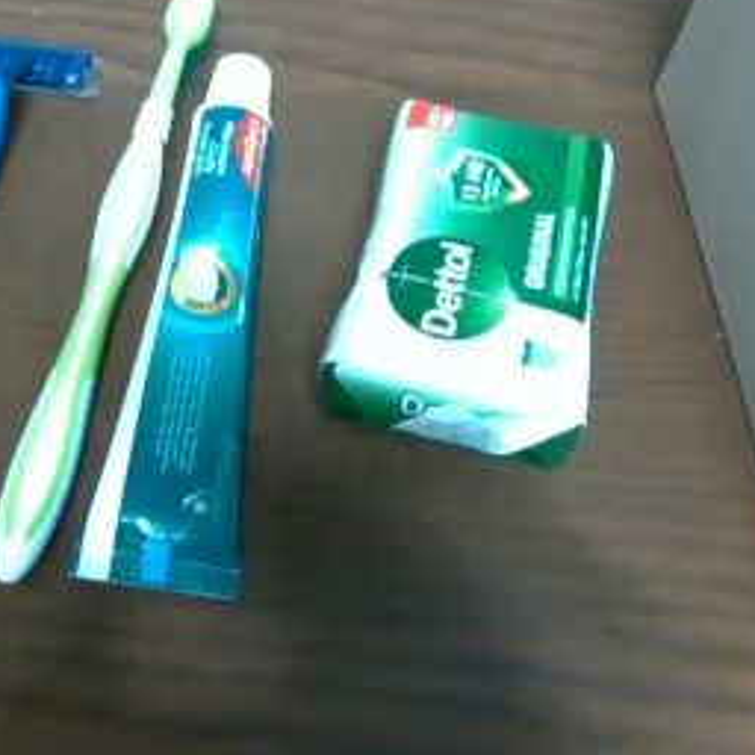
If the toothpaste tube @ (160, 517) were pushed to the right in the image, would it end up nearer the photo's centre?
(A) no (B) yes
=> B
Suppose the camera were aimed squarely at the toothpaste tube. Which way, left or right, should it pan to center the soap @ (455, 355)?
(A) right (B) left
=> A
Looking from the bottom of the picture upward, is the toothpaste tube seen later than the soap?
(A) yes (B) no
=> B
In standard image coordinates, where y grows downward, which of the toothpaste tube or the soap has the smaller y value?
(A) the soap (B) the toothpaste tube
=> A
